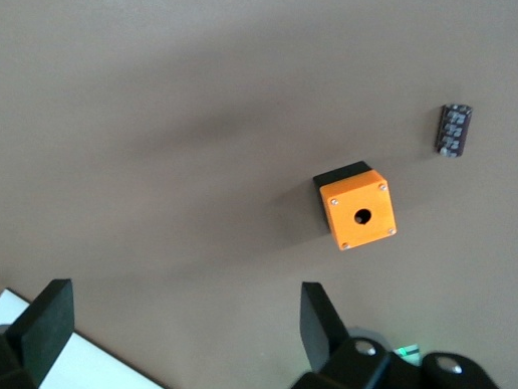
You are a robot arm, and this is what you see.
Based on the wrist camera, what up or down move of the end effector aligns it with the small black block, in inches?
Up 1.9 inches
Identify whether the small black block is left or right of the gripper in the image.
Right
how far ahead along the gripper direction is the cube
In inches, please.
11.6 inches
From the jaws, how far left or right is the cube, in inches?
Right 7.1 inches
What's the remaining forward stroke to the small black block, in inches?
12.5 inches
